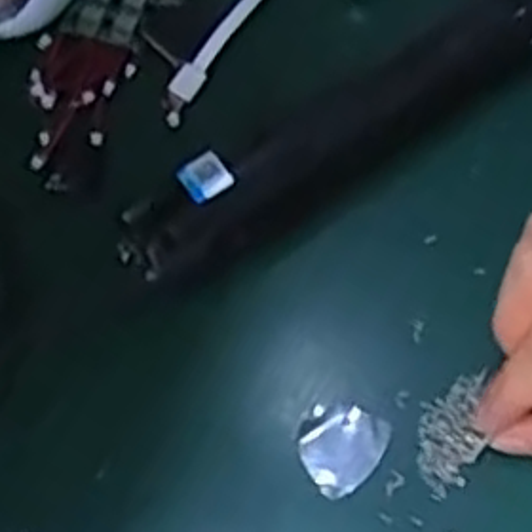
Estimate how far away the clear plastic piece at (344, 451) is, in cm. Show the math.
Opposite edges: (338, 403), (338, 499)
Actual size ≈ 3.4 cm
Apparent size = 499 - 403 = 96 px
Focal length ≈ 1150 px
Distance = focal length · actual size / apparent size = 1150 · 3.4 / 96 = 40.7 cm
